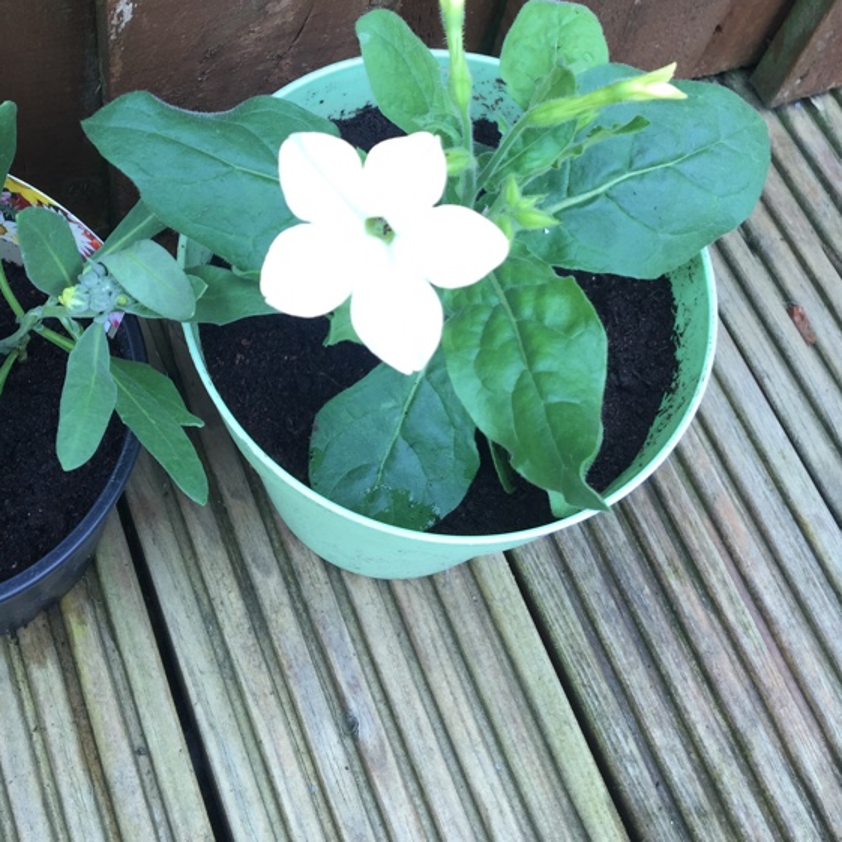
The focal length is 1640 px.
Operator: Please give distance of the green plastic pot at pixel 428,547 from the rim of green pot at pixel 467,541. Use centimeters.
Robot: 2.2 centimeters.
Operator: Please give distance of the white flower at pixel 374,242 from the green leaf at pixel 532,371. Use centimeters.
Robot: 8.3 centimeters.
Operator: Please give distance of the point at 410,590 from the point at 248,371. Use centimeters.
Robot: 14.2 centimeters.
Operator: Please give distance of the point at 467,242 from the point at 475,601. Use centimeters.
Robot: 31.4 centimeters.
